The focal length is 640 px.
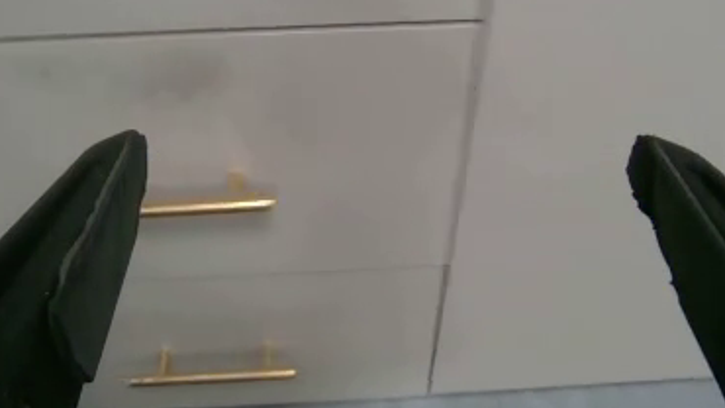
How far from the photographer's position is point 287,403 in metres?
0.784

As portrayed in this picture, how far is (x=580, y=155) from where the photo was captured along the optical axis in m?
0.484

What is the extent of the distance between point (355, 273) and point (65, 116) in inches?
11.02

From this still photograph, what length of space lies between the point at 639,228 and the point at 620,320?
0.164 meters

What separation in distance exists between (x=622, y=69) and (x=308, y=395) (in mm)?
522

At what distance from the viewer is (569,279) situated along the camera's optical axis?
62.6 cm

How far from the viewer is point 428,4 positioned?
361 millimetres

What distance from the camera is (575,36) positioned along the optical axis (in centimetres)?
39.3

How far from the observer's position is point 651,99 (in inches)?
17.49

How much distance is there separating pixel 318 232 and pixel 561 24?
0.246 m

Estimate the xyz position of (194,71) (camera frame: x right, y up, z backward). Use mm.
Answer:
(-102, 81, -380)

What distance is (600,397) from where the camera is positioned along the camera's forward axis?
2.614 ft

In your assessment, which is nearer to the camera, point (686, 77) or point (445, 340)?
point (686, 77)

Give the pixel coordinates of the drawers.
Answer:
[116,110]

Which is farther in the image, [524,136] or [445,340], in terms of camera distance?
[445,340]

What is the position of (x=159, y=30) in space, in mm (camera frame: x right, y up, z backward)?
(-116, 100, -356)

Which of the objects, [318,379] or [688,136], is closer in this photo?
[688,136]

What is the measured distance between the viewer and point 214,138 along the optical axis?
425 millimetres
